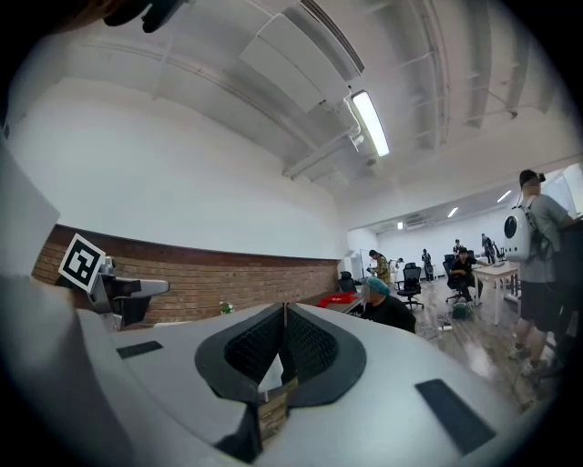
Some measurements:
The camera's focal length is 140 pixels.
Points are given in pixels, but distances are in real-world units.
d(the spot at pixel (348,286), the spot at pixel (207,186)) - 3.09 metres.
camera-nearest of the spot at pixel (230,223) and the spot at pixel (291,201) - The spot at pixel (230,223).
the spot at pixel (228,330) depth value - 0.06 metres.
est. distance the spot at pixel (228,330) to the spot at pixel (291,201) - 2.27 metres.
more distant: the spot at pixel (205,261) or the spot at pixel (386,219) - The spot at pixel (386,219).
the spot at pixel (348,286) depth - 2.80 metres.
distance camera to the spot at pixel (207,186) - 1.26 metres.
the spot at pixel (386,219) distance from the spot at pixel (205,261) - 3.39 metres.
